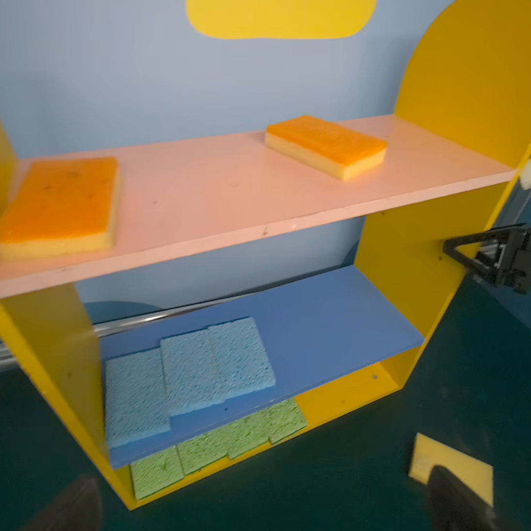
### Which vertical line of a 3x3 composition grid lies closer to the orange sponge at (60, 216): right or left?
left

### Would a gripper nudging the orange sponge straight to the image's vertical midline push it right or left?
right

